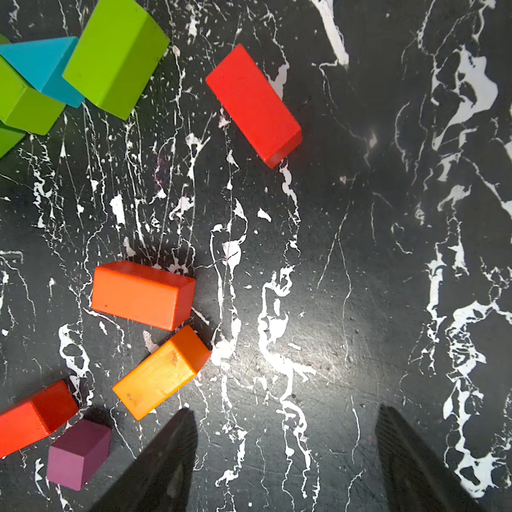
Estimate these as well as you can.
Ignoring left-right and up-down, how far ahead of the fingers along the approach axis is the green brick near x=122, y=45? About 5.7 in along the axis.
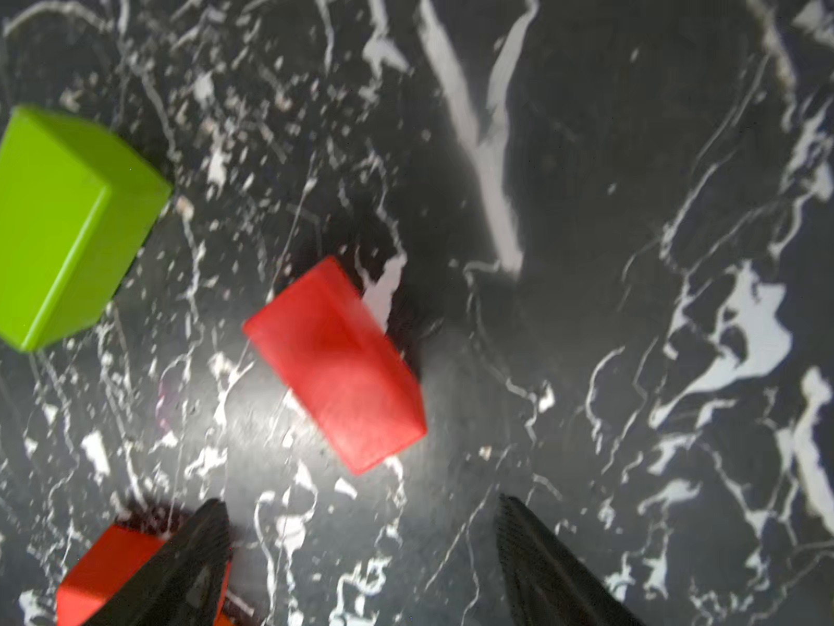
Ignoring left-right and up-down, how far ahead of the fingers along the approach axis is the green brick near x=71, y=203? About 1.4 in along the axis.
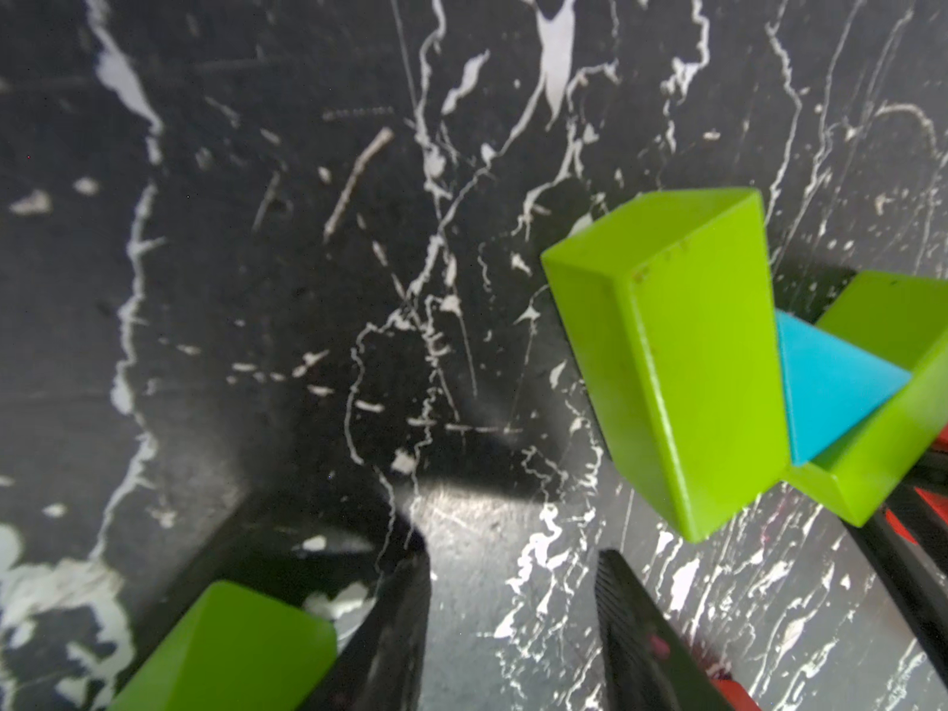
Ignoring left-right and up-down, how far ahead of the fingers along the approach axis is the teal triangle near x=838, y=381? About 0.4 in along the axis.
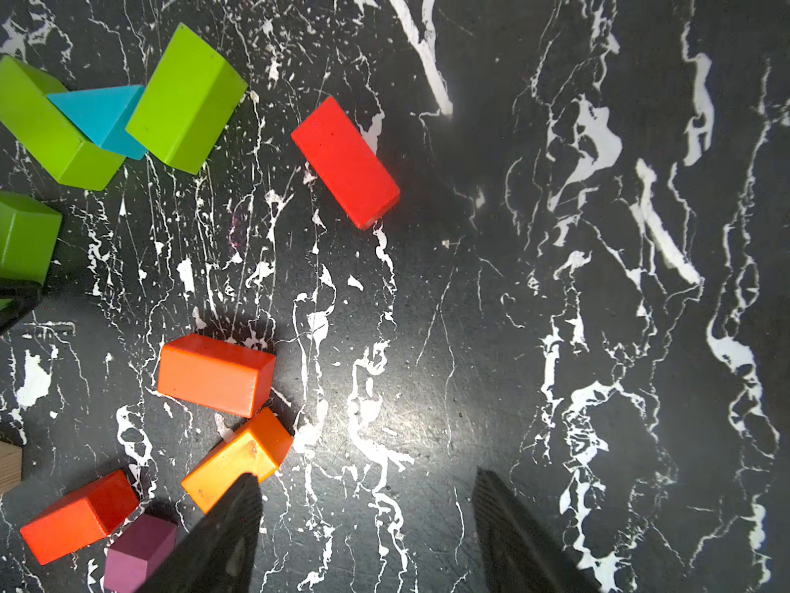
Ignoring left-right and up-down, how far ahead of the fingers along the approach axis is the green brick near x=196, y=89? About 5.4 in along the axis.
